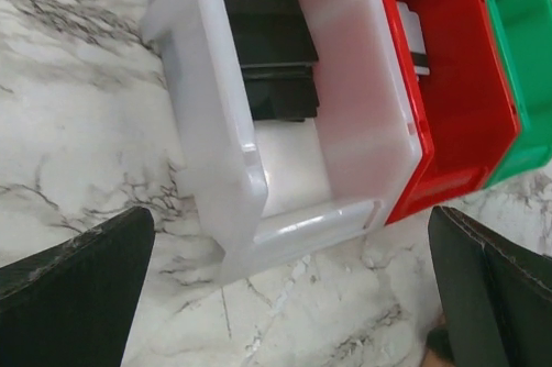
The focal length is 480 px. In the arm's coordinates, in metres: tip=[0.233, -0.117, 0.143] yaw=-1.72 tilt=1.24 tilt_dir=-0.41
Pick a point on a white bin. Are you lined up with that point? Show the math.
White bin: at (293, 184)
Going straight down, the gripper lands at: (148, 250)
Offset right in the picture ~ 0.090 m
Offset up in the picture ~ 0.048 m
Picture right, in the arm's axes = (cos(yaw), sin(yaw)) = (cos(-1.72), sin(-1.72)) = (-0.149, -0.989)
Picture up, in the arm's axes = (-sin(yaw), cos(yaw)) = (0.989, -0.149)
Move = offset right * picture right + offset up * picture up = 0.090 * (-0.149, -0.989) + 0.048 * (0.989, -0.149) = (0.034, -0.096) m
Target = tip + move = (0.233, -0.117) + (0.034, -0.096) = (0.267, -0.213) m
Distance to move = sqrt(0.034**2 + (-0.096)**2) = 0.102 m
Lined up (within 0.02 m)? 0.102 >= 0.02, so no
